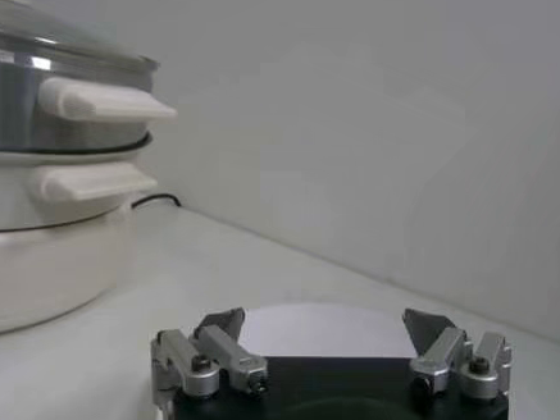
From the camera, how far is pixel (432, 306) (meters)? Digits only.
0.558

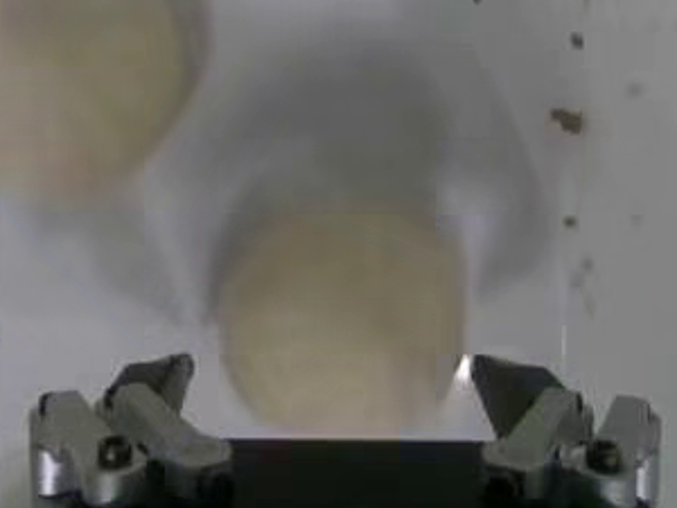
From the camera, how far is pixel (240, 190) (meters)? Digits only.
0.244

